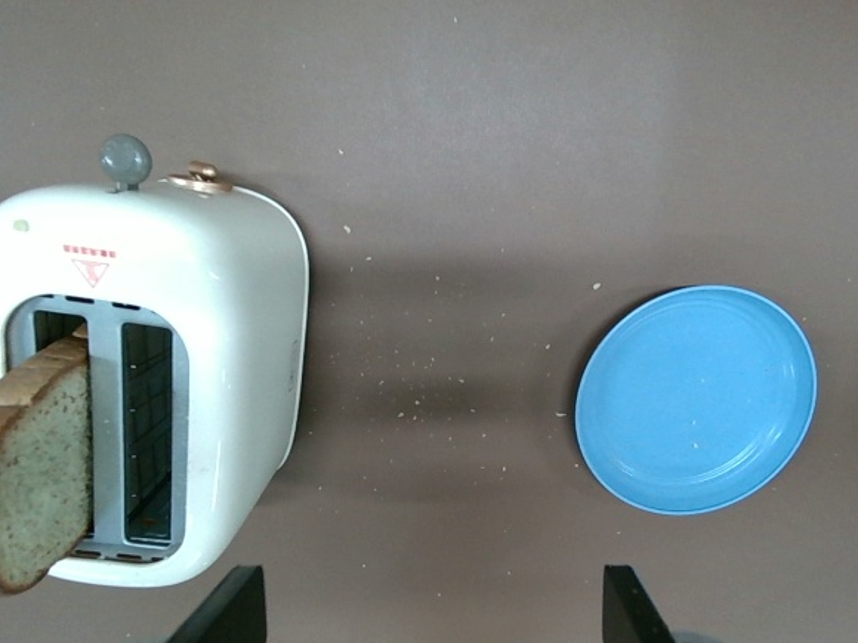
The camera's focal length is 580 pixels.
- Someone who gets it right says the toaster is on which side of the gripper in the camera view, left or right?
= left
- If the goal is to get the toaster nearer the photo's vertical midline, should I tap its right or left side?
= left
